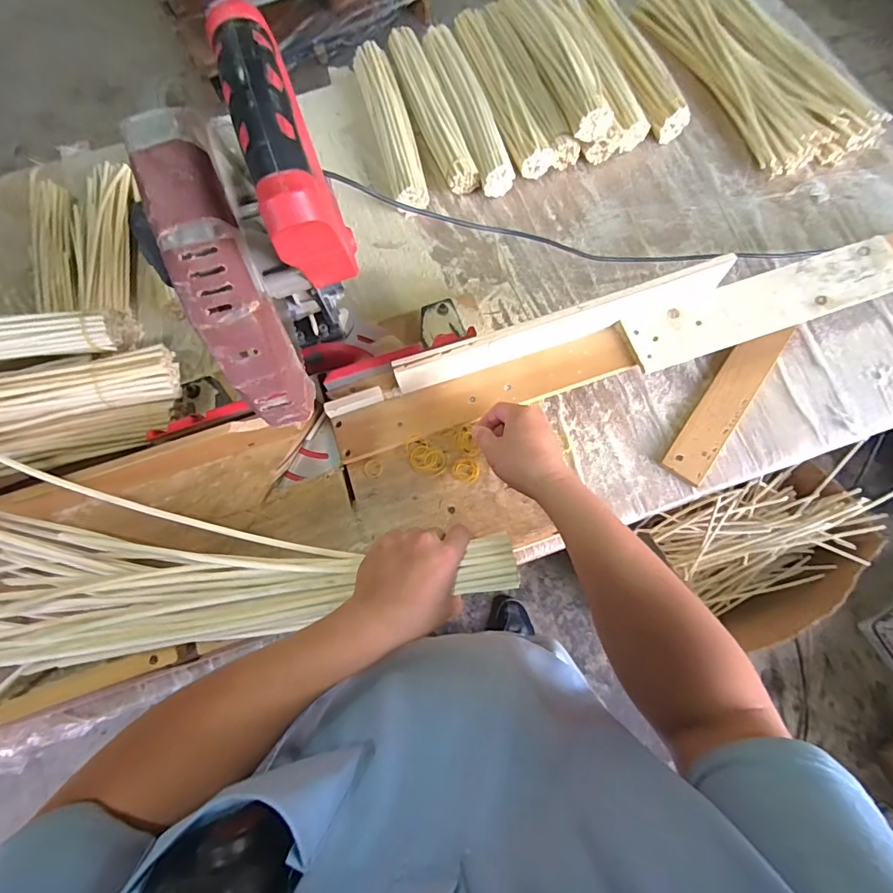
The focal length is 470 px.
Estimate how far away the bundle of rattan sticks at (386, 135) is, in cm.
87.3
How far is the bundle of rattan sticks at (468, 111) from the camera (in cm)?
88.2
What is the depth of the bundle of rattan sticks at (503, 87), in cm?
88.0
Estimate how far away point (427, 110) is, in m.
0.860
